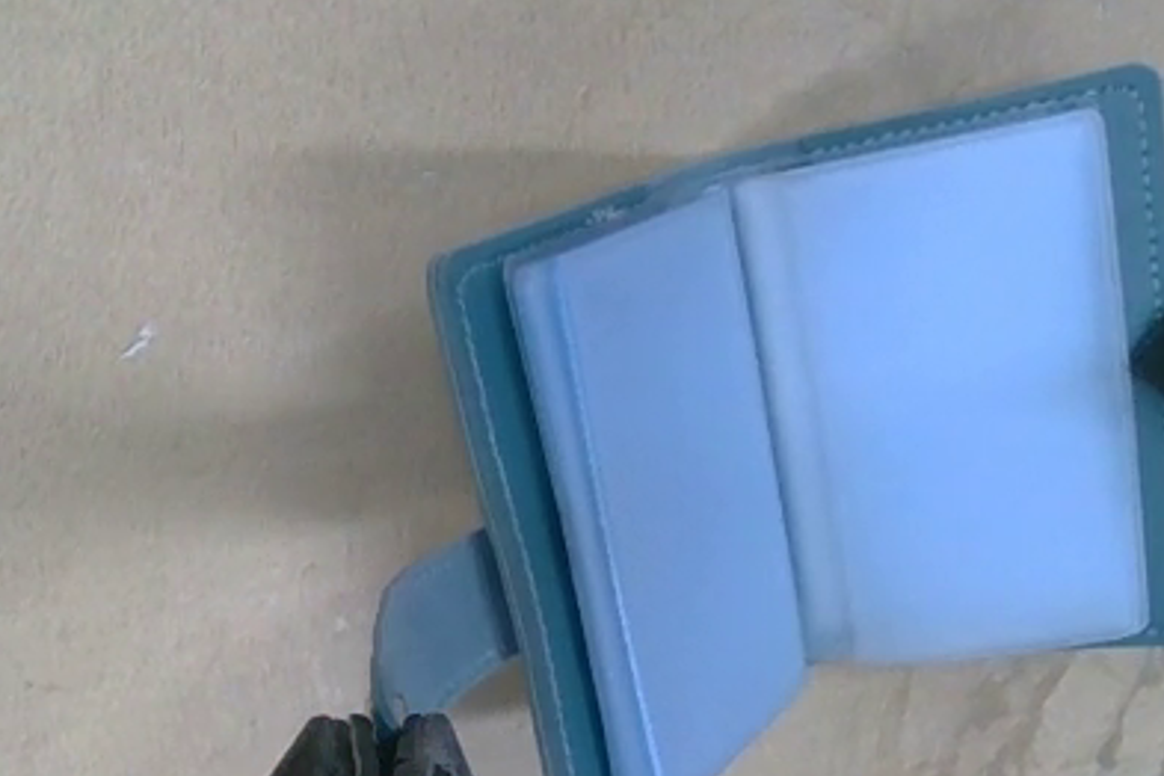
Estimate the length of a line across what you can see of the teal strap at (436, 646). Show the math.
Real span: about 2.0 cm
Opposite edges: (409, 567), (456, 701)
Span in pixels = sqrt((456 - 409)^2 + (701 - 567)^2) = 142 px
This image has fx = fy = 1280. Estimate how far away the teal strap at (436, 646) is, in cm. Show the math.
Depth = focal length * real span / span in pixels = 1280 * 2.0 / 142 = 18.0 cm
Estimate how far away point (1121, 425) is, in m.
0.221
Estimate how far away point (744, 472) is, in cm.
22.3
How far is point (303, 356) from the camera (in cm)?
21.7
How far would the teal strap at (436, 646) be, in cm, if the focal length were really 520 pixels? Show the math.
Depth = focal length * real span / span in pixels = 520 * 2.0 / 142 = 7.3 cm
